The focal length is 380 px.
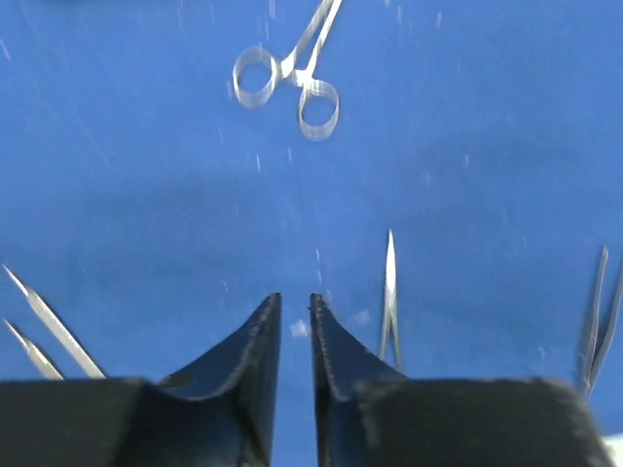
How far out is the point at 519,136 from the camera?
0.794 feet

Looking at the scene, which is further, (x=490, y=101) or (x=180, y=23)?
(x=490, y=101)

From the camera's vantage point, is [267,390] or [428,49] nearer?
[267,390]

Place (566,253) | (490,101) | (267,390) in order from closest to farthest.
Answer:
(267,390) → (490,101) → (566,253)

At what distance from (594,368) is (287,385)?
229mm

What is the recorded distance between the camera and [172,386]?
2.65 inches

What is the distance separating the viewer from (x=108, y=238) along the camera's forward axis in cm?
23.6

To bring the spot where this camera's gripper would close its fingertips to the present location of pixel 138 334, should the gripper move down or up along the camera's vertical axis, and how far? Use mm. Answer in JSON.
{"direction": "down", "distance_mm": 41}

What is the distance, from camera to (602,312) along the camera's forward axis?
0.893ft

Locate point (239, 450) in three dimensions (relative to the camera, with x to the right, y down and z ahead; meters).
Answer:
(-0.013, 0.035, 0.061)

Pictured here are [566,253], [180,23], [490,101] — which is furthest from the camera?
[566,253]

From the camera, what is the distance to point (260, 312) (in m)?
0.120

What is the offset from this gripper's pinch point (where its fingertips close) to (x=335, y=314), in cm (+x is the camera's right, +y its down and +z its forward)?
(2.0, 2.9, 11.0)

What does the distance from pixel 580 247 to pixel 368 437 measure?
29.0cm

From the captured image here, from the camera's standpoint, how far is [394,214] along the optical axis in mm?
246

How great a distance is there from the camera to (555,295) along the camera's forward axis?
0.875 feet

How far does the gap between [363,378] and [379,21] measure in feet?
0.711

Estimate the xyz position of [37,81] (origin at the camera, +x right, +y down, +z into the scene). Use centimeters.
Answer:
(-16.2, -9.0, 21.6)

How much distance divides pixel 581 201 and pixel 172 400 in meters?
0.292

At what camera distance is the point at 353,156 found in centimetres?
23.7

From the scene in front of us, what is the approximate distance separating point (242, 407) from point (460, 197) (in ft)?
0.719

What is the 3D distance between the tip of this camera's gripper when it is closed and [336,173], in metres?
0.112

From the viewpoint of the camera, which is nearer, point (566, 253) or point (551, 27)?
point (551, 27)

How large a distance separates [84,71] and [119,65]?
20 millimetres

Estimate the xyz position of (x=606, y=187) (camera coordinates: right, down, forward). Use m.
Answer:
(0.195, -0.033, 0.253)

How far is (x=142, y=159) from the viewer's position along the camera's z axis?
22.8cm

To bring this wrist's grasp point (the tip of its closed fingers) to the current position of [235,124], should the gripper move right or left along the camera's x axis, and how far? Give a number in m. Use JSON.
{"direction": "left", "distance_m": 0.042}
